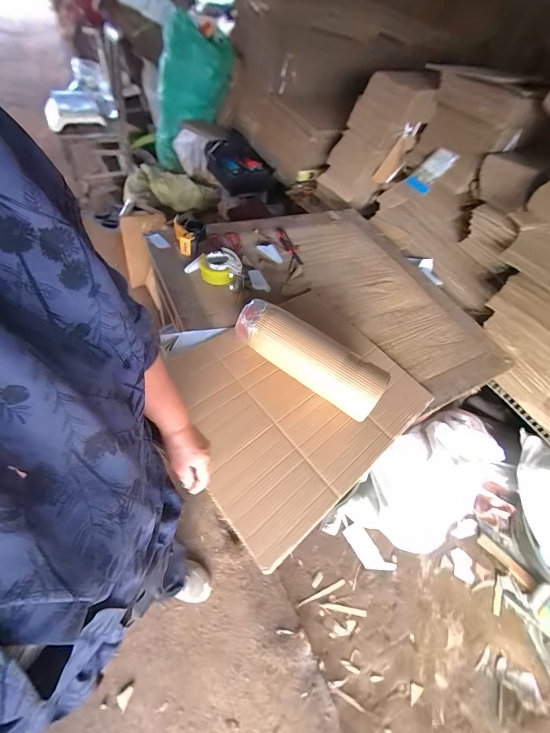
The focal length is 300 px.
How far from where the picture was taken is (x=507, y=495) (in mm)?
1161

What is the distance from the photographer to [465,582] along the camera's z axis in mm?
1074

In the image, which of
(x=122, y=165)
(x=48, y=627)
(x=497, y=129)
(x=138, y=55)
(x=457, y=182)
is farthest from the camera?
(x=122, y=165)

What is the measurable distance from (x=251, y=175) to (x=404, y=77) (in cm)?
99.0

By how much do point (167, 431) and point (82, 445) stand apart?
30.9cm

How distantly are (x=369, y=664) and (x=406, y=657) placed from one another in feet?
0.420

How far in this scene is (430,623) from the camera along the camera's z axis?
3.333ft

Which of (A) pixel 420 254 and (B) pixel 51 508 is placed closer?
(B) pixel 51 508

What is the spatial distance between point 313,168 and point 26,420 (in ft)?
5.689

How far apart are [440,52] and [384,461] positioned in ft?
4.749

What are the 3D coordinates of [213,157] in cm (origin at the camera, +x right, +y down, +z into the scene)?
(-34.9, -119.7, 171.3)

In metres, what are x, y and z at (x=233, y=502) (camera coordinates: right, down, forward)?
(-0.086, 0.284, 0.627)

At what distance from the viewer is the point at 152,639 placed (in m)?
0.939

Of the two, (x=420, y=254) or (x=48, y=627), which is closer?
(x=48, y=627)

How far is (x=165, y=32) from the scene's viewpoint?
1.426 metres

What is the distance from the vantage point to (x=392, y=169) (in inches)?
49.55

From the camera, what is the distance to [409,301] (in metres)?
1.056

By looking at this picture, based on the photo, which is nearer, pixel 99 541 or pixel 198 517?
pixel 99 541

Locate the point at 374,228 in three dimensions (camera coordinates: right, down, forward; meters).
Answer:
(0.415, -0.572, 1.246)

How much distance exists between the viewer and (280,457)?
2.270 feet

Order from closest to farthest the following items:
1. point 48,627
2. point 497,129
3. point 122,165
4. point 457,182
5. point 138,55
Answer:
point 48,627 → point 497,129 → point 457,182 → point 138,55 → point 122,165

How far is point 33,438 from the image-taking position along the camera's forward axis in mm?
163

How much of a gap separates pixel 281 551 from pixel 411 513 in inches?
22.97
